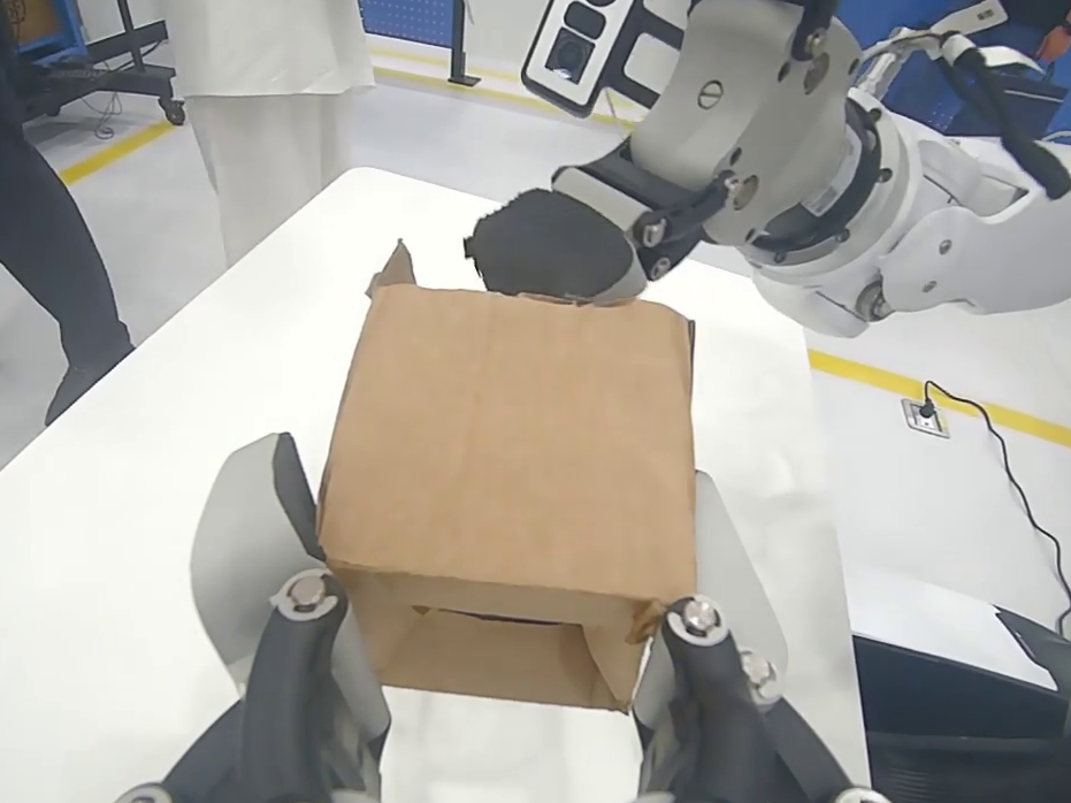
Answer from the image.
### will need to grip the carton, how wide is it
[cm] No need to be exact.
7

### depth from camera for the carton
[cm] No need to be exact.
11

